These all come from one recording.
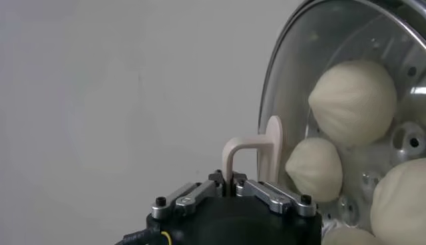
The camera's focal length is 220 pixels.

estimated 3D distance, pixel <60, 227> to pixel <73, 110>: 11.9 inches
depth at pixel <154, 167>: 21.1 inches
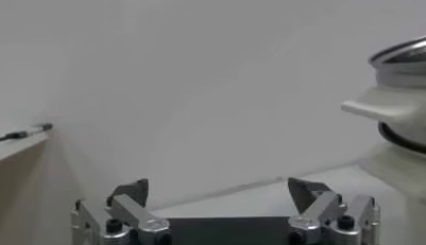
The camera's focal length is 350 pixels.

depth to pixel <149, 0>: 24.8 inches
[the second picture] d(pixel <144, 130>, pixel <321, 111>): 13.3 inches
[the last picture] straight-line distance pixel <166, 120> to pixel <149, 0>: 8.9 inches
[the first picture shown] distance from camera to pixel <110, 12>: 18.8 inches
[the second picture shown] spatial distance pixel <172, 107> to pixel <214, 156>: 4.9 inches
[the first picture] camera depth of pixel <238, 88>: 20.4 inches
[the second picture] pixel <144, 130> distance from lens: 26.8 inches
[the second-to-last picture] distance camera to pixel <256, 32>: 19.8 inches
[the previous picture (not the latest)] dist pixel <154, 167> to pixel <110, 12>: 14.4 inches
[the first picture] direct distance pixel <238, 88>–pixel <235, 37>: 4.5 inches
